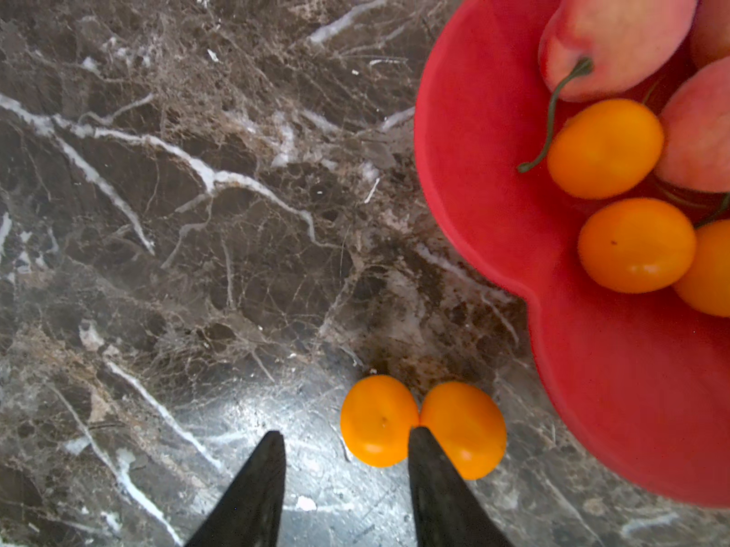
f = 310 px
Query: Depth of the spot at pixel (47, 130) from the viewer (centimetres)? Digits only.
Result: 15.5
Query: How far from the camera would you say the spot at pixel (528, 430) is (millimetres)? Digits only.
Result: 144
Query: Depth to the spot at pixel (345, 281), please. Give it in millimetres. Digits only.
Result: 148
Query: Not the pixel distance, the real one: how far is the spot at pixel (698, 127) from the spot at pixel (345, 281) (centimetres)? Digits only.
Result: 13.4
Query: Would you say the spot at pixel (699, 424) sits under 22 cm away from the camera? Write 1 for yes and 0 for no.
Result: 1
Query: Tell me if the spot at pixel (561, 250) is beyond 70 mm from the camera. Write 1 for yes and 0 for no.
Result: 1
